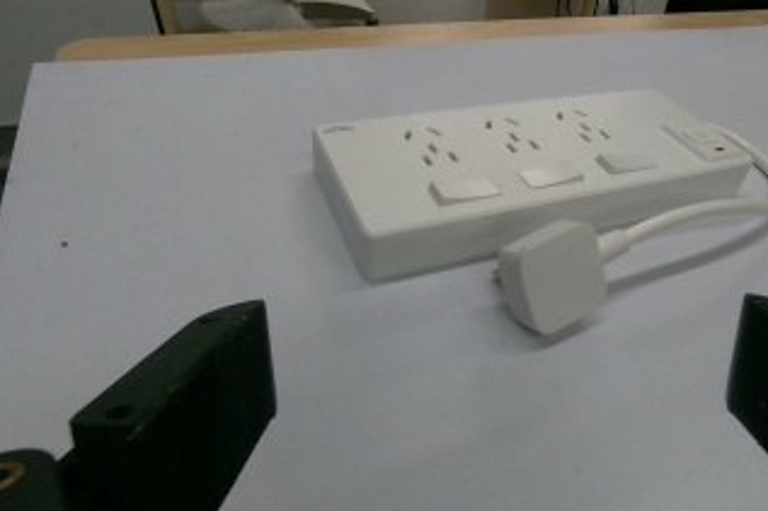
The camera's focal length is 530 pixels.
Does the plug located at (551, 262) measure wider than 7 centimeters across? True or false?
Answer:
false
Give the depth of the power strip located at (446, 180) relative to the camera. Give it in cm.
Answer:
It's roughly 23.1 centimeters from the lens.
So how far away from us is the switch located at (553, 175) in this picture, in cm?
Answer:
About 24.0 centimeters from the camera.
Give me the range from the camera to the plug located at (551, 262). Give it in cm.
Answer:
The camera is 19.1 centimeters from the plug located at (551, 262).
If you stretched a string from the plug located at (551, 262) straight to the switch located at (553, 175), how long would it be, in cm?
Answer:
~6.6 centimeters
